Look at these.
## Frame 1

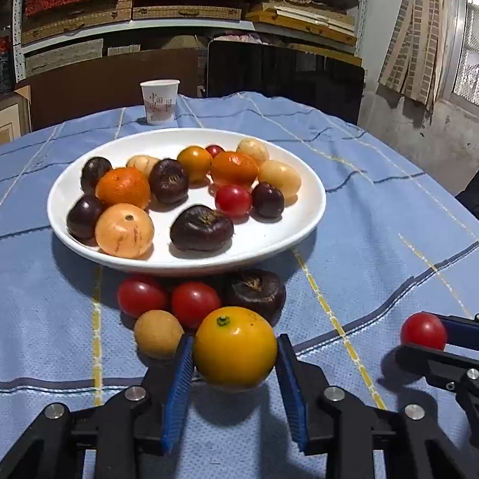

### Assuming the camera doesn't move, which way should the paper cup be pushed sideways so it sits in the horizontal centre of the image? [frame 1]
Right

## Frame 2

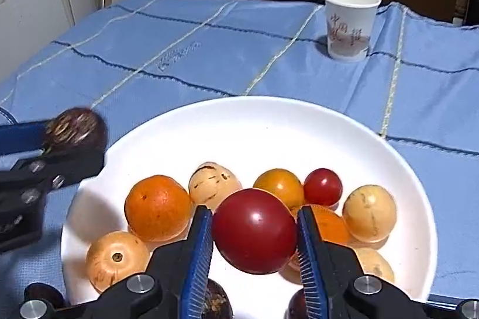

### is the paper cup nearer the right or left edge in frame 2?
Right

